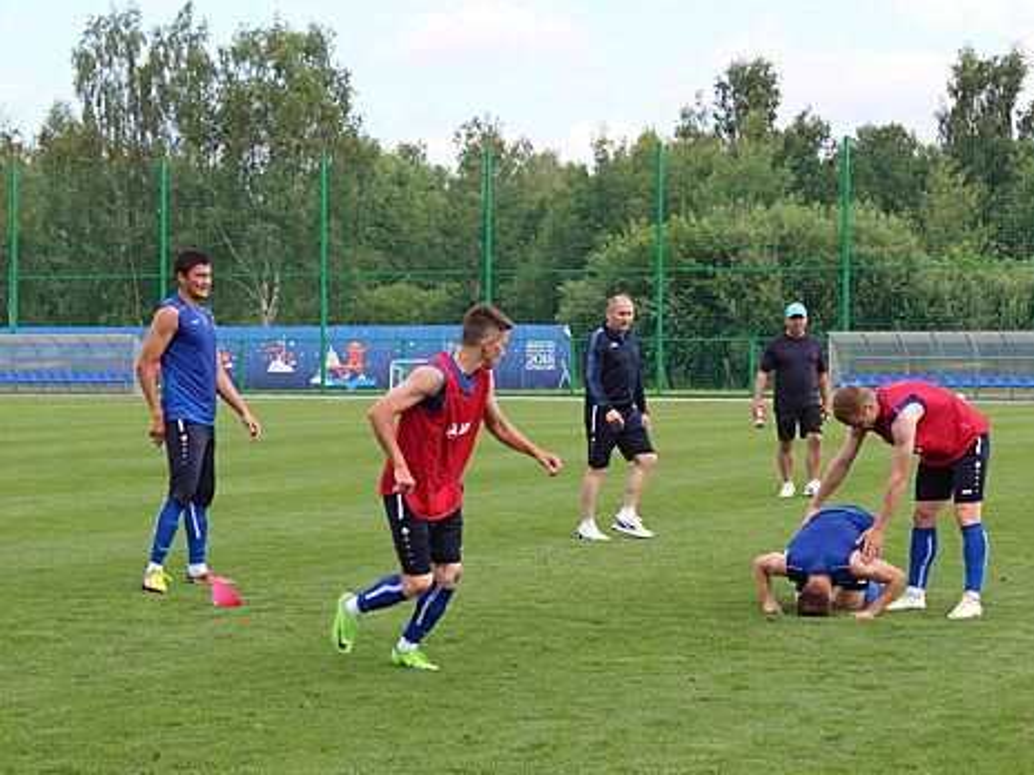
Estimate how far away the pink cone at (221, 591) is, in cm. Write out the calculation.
Opposite edges: (207, 573), (240, 605)
Physical size ~ 26.7 cm
Apparent size = sqrt((240 - 207)**2 + (605 - 573)**2) = 46 px
Focal length ~ 1680 px
Distance from the camera = focal length * physical size / apparent size = 1680 * 26.7 / 46 = 975.1 cm
